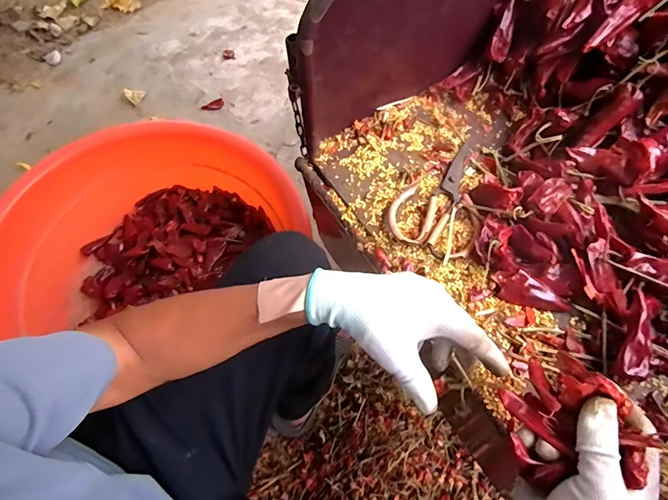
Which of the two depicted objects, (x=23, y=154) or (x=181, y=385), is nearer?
(x=181, y=385)

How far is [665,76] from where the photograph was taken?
44.7cm

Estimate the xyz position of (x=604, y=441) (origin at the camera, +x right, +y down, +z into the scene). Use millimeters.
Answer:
(178, 126, 262)

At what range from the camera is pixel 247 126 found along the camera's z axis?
1.125m

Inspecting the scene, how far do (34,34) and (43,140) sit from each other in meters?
0.495

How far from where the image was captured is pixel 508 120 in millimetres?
574

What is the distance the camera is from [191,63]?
4.129 ft

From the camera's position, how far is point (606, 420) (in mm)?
267

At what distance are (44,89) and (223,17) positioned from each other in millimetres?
616

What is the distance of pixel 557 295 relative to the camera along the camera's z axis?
433 mm

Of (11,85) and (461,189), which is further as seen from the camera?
(11,85)

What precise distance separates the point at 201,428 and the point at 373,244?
27.7cm

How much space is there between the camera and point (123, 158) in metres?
0.827

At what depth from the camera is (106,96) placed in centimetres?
118.5

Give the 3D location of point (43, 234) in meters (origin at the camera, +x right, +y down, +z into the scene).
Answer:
(-0.570, -0.030, 0.779)

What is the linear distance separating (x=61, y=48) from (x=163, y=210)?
2.748 ft

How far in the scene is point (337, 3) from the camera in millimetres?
397

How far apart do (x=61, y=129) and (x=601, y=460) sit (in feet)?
4.525

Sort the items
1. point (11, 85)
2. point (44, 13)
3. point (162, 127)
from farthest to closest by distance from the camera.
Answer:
point (44, 13)
point (11, 85)
point (162, 127)

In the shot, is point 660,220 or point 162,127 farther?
point 162,127

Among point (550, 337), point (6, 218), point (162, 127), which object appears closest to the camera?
point (550, 337)

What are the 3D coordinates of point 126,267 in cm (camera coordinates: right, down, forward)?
(-45.2, 3.8, 86.5)

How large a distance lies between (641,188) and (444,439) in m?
0.531
